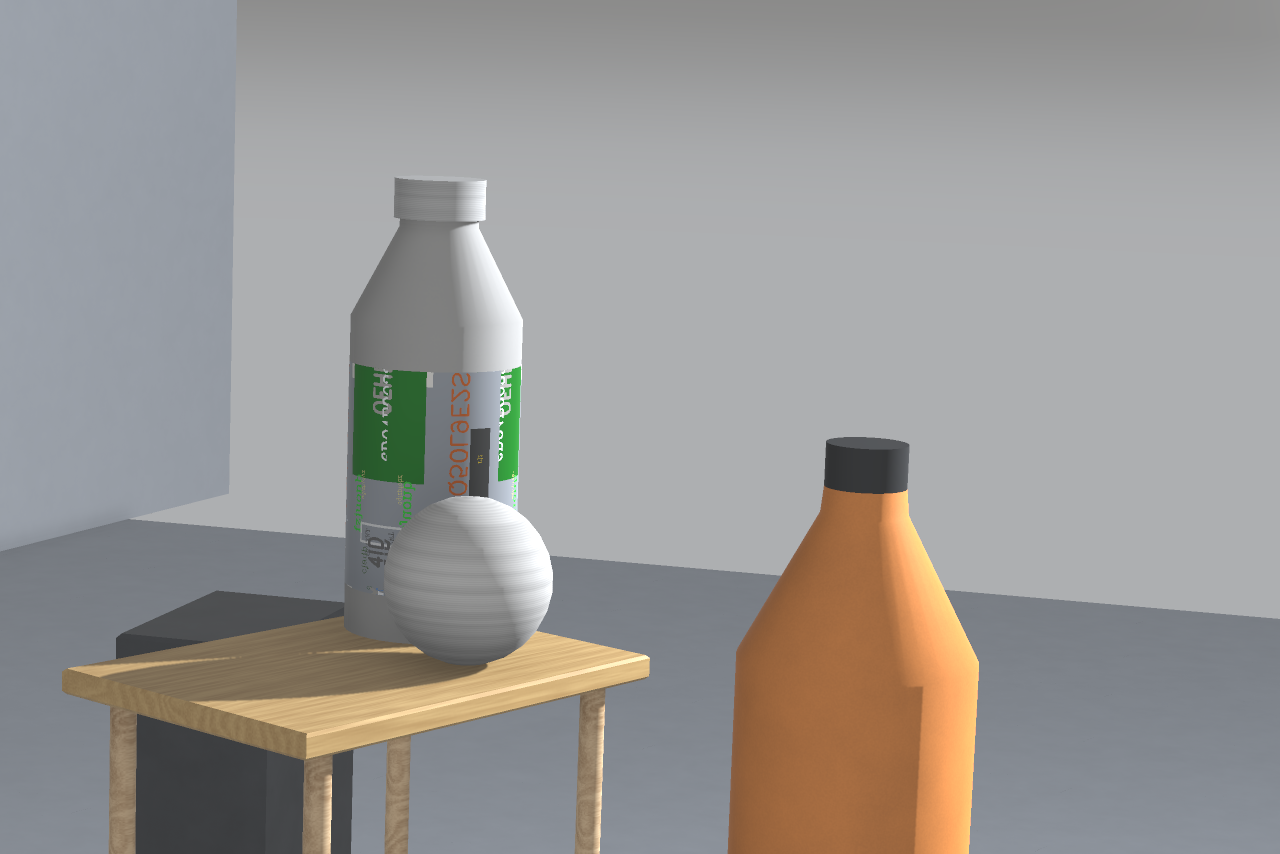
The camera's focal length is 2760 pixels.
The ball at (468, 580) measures 5 cm across.
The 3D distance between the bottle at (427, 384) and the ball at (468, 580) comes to 8 cm.
